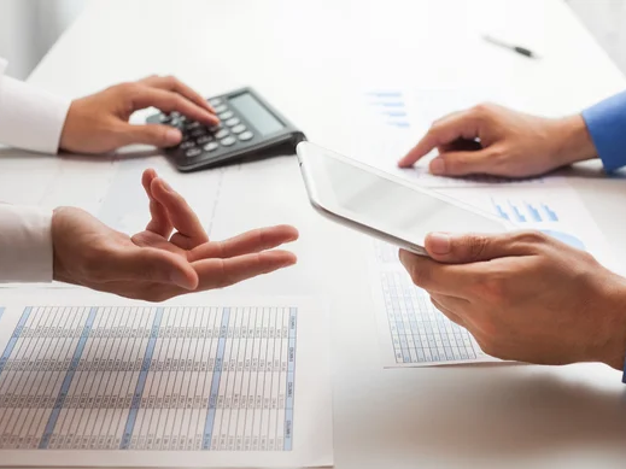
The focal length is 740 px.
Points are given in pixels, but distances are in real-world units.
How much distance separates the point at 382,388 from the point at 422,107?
537 millimetres

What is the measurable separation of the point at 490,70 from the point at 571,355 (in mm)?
643

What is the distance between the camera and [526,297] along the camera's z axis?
60 centimetres

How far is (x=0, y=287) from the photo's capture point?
2.36 ft

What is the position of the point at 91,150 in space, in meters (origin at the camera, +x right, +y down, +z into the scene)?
(-0.28, -0.11, 0.93)

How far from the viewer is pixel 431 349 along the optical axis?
655mm

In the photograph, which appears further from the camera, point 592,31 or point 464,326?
point 592,31

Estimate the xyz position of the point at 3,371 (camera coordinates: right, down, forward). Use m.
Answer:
(-0.26, 0.12, 0.62)

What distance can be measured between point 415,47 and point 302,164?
24.9 inches

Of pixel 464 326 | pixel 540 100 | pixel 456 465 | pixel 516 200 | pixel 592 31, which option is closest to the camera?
pixel 456 465

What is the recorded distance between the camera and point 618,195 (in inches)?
34.1

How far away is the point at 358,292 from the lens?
72 cm

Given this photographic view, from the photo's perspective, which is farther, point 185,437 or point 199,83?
point 199,83

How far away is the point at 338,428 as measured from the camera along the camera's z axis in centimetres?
58

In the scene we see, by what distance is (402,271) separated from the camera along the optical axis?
75cm

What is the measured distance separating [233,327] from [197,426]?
0.12m

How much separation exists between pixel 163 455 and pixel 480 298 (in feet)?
0.91

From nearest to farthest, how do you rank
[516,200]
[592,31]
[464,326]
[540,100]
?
[464,326] < [516,200] < [540,100] < [592,31]

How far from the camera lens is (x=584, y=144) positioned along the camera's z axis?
2.98 feet

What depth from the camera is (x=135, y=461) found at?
55 cm

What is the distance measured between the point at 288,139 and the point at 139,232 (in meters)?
0.26

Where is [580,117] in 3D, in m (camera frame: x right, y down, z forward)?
(0.34, -0.15, 0.93)

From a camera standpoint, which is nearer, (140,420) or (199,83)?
(140,420)
